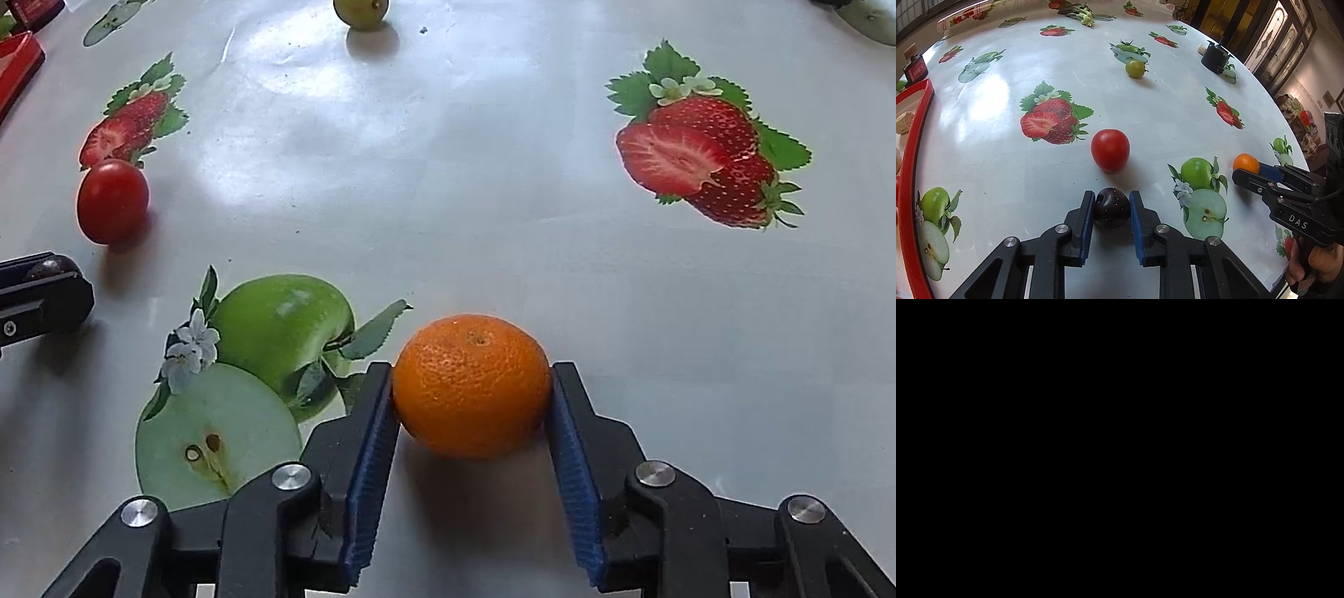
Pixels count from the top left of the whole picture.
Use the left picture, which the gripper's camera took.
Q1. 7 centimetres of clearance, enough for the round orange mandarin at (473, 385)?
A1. yes

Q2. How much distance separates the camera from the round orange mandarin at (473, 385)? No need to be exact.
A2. 0.10 metres

